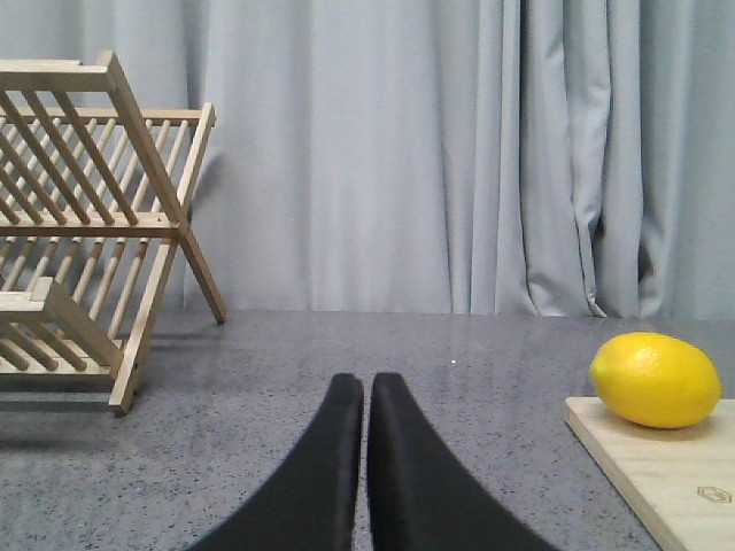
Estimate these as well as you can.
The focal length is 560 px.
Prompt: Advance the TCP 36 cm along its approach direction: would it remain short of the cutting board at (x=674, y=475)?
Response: no

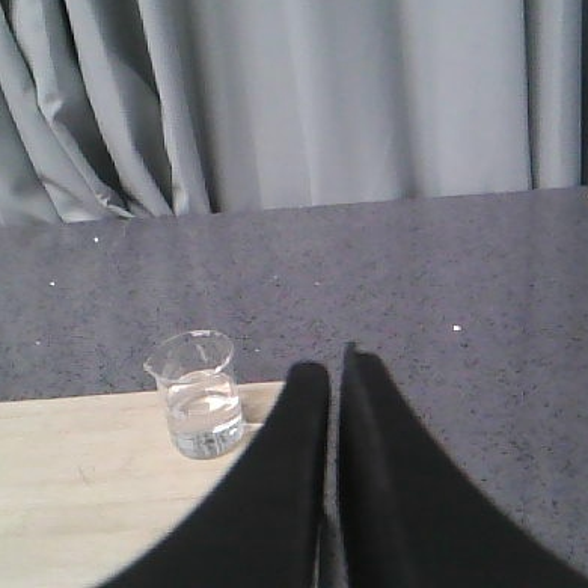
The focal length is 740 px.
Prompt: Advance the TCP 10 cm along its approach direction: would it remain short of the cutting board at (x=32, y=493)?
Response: yes

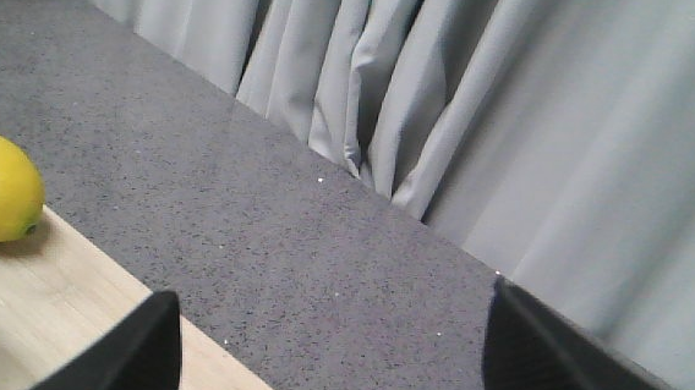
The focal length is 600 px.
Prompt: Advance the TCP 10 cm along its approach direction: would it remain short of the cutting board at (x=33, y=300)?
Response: yes

